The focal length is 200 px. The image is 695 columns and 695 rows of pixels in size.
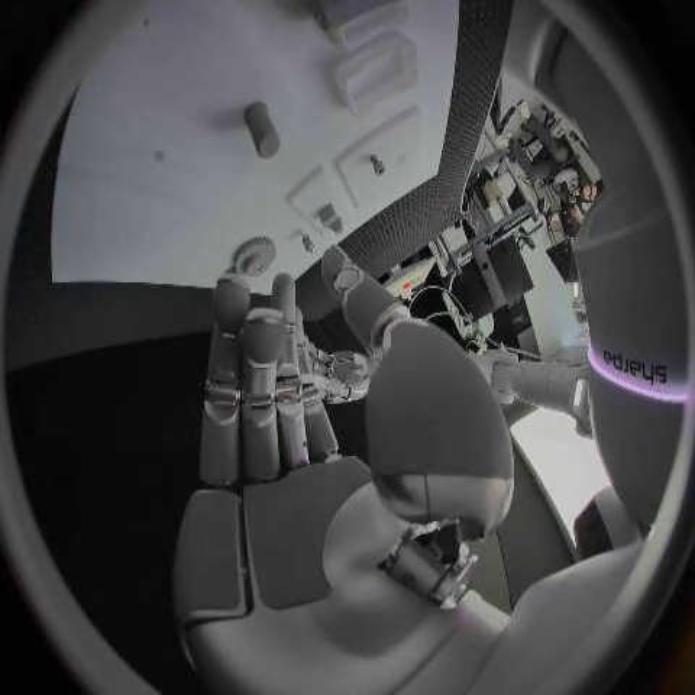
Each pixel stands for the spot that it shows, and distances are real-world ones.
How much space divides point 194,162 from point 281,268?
0.732 ft

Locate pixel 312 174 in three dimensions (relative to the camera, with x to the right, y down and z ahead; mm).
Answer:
(-35, -157, 186)

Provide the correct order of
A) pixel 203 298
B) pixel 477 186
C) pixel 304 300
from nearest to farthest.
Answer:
1. pixel 203 298
2. pixel 304 300
3. pixel 477 186

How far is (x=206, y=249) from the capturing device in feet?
0.61

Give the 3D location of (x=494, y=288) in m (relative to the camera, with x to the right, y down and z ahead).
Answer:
(0.940, -0.285, 0.964)

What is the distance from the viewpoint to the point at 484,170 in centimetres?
79.1

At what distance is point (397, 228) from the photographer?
0.43 m

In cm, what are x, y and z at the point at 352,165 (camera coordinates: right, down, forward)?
(1.3, -17.8, 20.0)

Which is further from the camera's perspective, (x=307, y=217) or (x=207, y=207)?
(x=307, y=217)

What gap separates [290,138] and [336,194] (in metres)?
0.11

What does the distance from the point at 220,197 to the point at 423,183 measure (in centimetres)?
34.6

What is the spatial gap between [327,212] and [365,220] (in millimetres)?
124

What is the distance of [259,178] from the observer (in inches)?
6.14

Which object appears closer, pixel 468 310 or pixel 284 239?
pixel 284 239

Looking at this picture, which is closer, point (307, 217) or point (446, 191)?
point (307, 217)

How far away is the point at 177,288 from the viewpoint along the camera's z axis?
20.1cm

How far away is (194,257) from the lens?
0.18 metres

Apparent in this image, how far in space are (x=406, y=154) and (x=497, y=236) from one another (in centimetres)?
122.5

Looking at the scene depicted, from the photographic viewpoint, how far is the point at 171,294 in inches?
7.94

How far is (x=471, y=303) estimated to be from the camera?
1.10m

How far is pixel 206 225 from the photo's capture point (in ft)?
0.52

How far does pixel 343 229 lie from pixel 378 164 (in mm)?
143

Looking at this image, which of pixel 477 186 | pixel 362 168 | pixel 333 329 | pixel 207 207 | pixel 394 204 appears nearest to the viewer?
pixel 207 207
